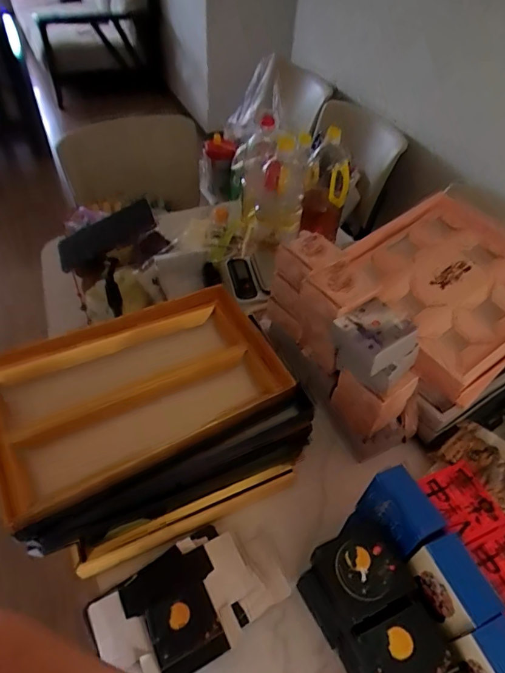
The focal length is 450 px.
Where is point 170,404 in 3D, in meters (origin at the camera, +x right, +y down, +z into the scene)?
(-0.119, 0.099, 0.656)

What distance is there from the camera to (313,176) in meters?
0.990

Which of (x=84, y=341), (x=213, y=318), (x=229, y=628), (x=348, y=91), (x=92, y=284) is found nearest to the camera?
(x=229, y=628)

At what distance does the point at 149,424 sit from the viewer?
64.6cm

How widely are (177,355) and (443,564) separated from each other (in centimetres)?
45.3

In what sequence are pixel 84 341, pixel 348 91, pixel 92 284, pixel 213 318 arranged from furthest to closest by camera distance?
pixel 348 91 > pixel 92 284 > pixel 213 318 > pixel 84 341

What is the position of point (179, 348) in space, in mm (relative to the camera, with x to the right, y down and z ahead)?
(-116, 19, 711)

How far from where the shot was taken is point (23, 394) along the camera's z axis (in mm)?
644

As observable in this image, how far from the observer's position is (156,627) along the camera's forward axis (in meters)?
0.564

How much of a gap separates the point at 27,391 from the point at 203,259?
47.8 centimetres

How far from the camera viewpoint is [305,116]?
55.85 inches

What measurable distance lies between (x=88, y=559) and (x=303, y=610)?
301 millimetres

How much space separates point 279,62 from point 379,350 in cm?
119.8

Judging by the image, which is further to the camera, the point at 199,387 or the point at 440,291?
the point at 440,291

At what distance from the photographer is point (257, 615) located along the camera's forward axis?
1.953 feet

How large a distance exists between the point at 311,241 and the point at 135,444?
423mm

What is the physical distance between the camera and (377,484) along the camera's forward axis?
569mm

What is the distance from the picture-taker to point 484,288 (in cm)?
78.0

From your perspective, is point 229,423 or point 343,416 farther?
point 343,416

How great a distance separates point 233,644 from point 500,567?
0.331 metres

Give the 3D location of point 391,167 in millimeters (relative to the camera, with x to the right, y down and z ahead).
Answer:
(407, -494, 1314)

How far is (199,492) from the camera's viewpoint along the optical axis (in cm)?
65.2

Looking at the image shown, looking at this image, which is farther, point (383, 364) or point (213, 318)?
point (213, 318)
